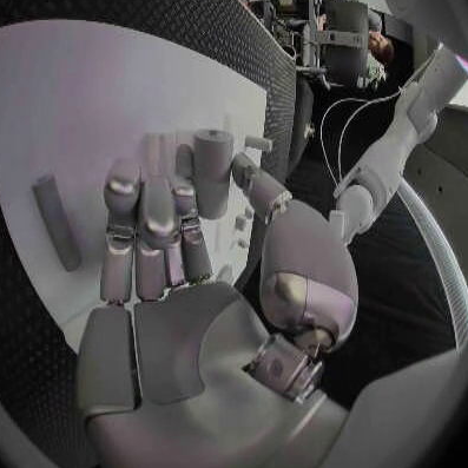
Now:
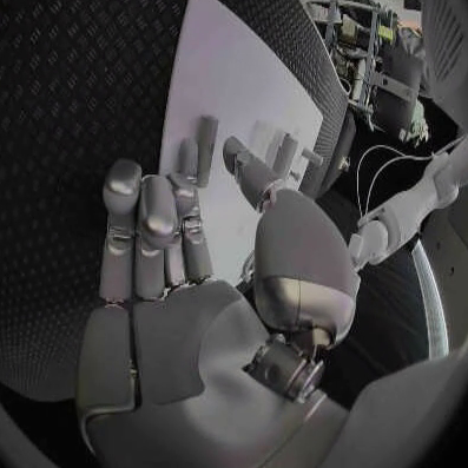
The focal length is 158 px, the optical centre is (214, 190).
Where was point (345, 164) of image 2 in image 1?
[310, 131]
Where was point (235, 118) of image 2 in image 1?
[105, 152]
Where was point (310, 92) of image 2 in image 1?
[239, 67]
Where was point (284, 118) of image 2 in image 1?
[201, 113]
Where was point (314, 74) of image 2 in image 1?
[239, 45]
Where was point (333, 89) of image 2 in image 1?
[273, 57]
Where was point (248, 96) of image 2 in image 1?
[118, 111]
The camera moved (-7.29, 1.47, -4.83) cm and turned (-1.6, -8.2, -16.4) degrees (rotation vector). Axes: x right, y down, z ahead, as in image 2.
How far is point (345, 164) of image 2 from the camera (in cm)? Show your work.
In image 1: (310, 131)
Lens distortion: too large to triangulate
Estimated depth ≈ 136.1 cm
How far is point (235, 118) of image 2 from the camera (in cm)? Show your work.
In image 1: (105, 152)
Lens distortion: too large to triangulate
Estimated depth ≈ 15.0 cm
